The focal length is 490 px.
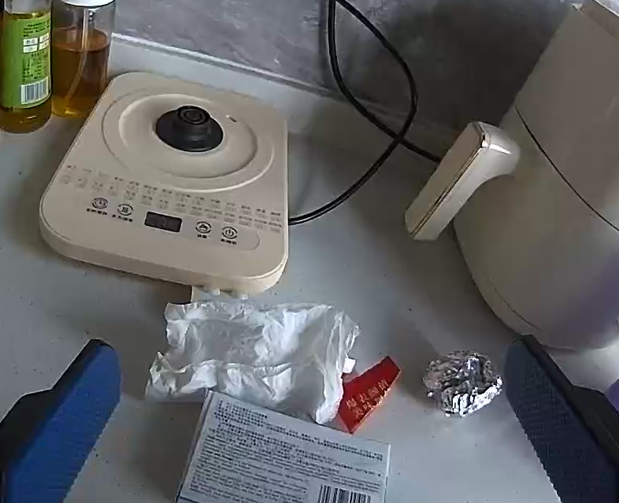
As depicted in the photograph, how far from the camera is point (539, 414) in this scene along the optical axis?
0.094 metres

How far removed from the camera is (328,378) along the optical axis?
249mm

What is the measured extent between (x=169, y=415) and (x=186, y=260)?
9.7cm

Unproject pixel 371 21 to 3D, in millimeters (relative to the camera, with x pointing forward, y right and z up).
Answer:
(416, 58, 214)

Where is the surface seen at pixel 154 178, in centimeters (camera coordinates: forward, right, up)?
(33.5, -11.2, 5.2)

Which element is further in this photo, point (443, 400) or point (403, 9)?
point (403, 9)

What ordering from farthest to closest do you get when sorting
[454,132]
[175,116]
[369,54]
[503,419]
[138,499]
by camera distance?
1. [454,132]
2. [369,54]
3. [175,116]
4. [503,419]
5. [138,499]

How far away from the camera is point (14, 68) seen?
30.9cm

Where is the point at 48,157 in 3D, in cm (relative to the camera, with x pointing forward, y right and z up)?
(34.9, -21.3, 7.2)

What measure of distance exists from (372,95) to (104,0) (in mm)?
276

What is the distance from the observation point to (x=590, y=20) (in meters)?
0.295

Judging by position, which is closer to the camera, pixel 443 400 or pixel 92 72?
pixel 443 400

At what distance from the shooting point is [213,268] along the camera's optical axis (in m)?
0.300

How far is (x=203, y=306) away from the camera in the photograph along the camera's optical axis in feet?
0.745

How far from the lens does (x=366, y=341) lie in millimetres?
337

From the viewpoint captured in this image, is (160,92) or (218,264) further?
(160,92)

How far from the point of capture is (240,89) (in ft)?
1.473

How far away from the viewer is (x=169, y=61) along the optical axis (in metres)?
0.426

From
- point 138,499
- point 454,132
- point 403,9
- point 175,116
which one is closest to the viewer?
point 138,499

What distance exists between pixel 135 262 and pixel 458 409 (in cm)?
22.4

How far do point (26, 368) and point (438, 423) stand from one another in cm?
26.0

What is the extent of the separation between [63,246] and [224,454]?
160 millimetres

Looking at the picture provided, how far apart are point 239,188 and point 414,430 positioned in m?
0.212
